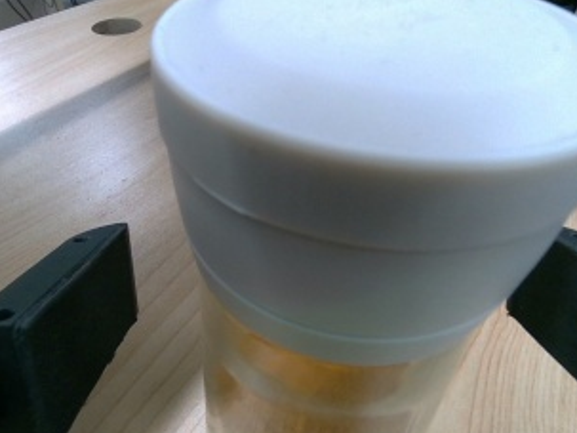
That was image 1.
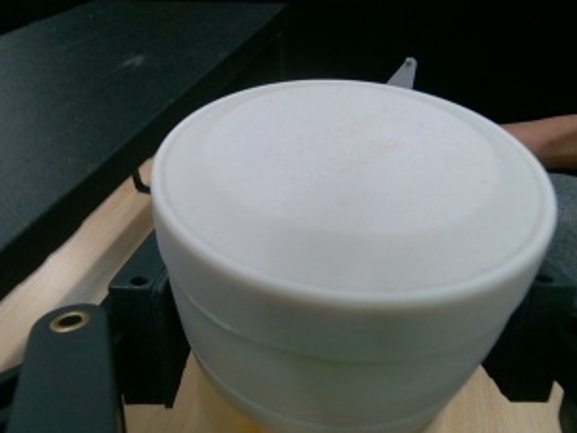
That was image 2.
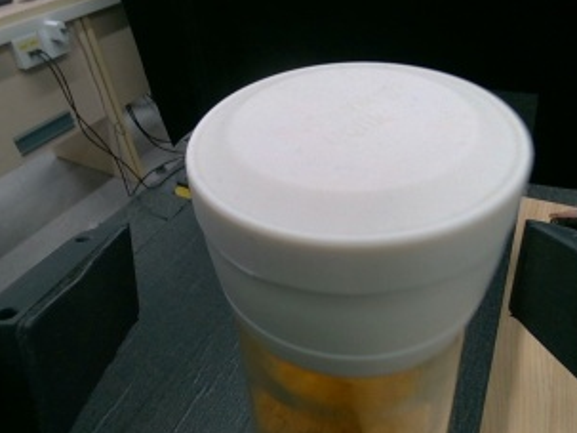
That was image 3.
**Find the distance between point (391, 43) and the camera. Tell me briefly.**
The camera is 1.011 meters from point (391, 43).

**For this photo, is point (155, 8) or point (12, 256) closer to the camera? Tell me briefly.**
Point (155, 8), I think.

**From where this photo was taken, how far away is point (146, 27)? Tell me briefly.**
The depth is 1.173 meters.

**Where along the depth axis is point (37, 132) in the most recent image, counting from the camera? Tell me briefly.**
About 1.286 meters from the camera.

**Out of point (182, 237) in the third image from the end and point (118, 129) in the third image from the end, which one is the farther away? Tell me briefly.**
Point (118, 129) in the third image from the end is the more distant one.

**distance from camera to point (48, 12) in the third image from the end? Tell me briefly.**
Estimated at 1.349 meters.

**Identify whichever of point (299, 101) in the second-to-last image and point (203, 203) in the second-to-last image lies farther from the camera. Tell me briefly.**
Probably point (299, 101) in the second-to-last image.

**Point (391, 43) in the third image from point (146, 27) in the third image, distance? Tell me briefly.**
Estimated: 0.693 meters.

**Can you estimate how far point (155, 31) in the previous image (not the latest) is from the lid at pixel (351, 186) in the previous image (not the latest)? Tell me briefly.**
About 0.306 meters.

